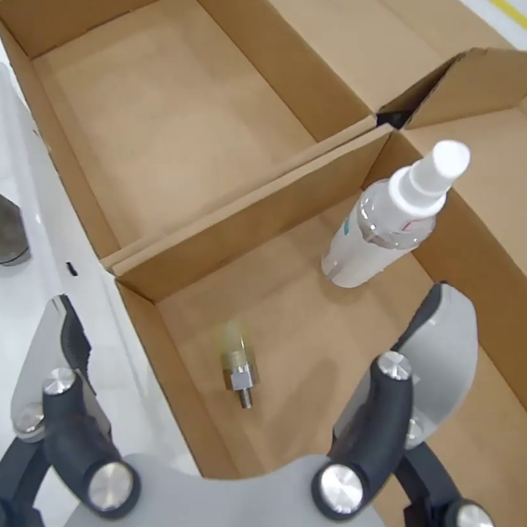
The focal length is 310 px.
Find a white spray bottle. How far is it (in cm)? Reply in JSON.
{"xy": [392, 218], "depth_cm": 14.2}
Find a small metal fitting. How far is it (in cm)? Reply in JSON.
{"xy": [239, 369], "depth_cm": 21.0}
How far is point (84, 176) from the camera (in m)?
0.28
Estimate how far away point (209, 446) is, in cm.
18.1
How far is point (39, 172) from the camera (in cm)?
19.0
